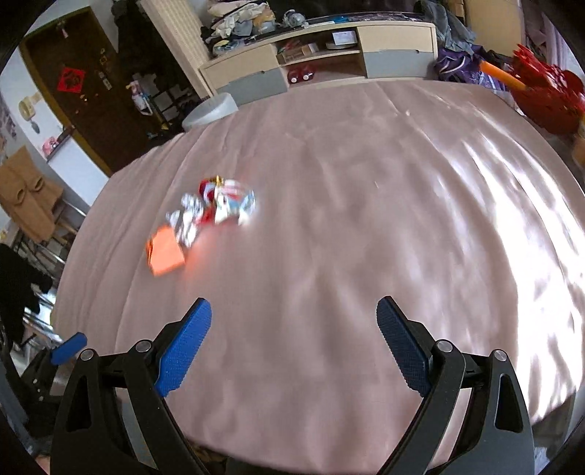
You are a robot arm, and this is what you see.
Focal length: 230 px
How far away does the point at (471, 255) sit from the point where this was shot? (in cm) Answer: It's 13.3 centimeters away.
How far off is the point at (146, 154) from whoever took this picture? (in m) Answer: About 0.488 meters.
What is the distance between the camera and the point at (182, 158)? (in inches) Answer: Looks like 14.2 inches.
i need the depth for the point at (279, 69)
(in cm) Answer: The depth is 108.8 centimeters.
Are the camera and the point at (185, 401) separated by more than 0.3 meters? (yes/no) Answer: no
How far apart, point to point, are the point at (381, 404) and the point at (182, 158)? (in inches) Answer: My estimate is 17.5 inches.
